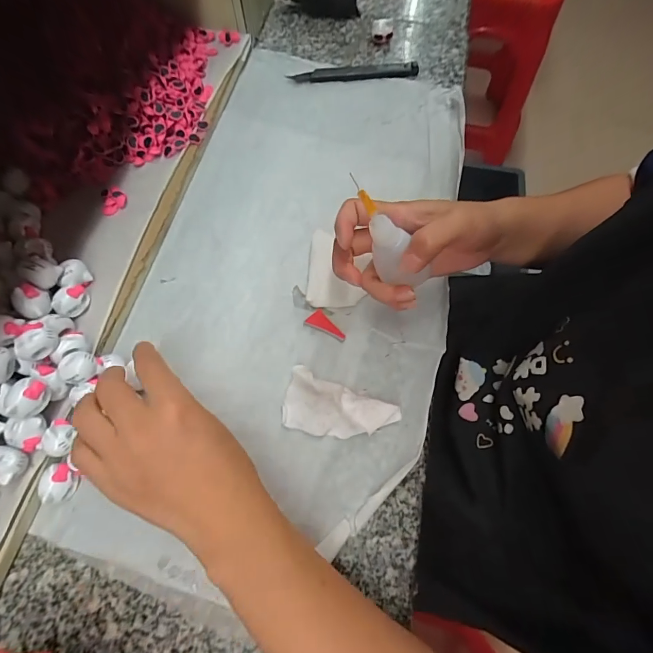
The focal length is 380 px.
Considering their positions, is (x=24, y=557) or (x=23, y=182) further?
(x=23, y=182)

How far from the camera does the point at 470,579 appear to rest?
324 mm

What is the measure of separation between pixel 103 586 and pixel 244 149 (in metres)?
0.381

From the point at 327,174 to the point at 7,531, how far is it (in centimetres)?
37.7

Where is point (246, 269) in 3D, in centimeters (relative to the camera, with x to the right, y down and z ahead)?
(-7.0, -5.0, 33.0)

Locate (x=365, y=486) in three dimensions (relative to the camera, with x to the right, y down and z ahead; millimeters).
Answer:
(28, 115, 268)

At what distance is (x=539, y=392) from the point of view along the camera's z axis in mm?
270

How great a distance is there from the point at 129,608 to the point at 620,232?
39.7 cm

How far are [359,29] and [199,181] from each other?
0.303 meters

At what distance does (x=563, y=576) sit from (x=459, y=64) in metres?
0.526

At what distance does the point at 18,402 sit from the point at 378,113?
0.408 meters

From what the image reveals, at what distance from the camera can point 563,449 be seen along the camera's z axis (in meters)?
0.235

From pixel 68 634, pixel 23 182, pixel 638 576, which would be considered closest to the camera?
pixel 638 576

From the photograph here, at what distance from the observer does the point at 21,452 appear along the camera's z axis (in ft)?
0.819

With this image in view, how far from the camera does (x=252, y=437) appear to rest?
0.904 ft

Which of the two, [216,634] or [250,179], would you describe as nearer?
[216,634]

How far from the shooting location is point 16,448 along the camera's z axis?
0.820 feet

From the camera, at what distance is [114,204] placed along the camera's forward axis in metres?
0.336

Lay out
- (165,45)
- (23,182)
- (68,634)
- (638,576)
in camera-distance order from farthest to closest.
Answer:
(165,45) → (23,182) → (68,634) → (638,576)

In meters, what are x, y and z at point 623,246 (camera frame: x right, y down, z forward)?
(0.188, -0.050, 0.238)

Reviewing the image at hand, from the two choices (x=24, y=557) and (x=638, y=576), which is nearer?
(x=638, y=576)

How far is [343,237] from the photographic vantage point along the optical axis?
252mm

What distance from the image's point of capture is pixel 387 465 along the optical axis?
0.272 metres
